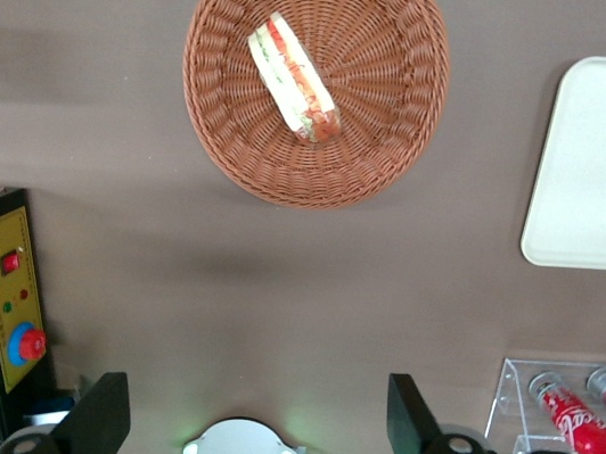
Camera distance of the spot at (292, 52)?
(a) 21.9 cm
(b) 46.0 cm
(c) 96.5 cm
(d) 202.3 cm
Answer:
(b) 46.0 cm
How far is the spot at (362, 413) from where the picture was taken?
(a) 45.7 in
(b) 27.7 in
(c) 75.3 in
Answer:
(b) 27.7 in
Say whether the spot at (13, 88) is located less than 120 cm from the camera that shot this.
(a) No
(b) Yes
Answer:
(b) Yes
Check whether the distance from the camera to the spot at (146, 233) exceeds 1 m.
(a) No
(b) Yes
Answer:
(a) No
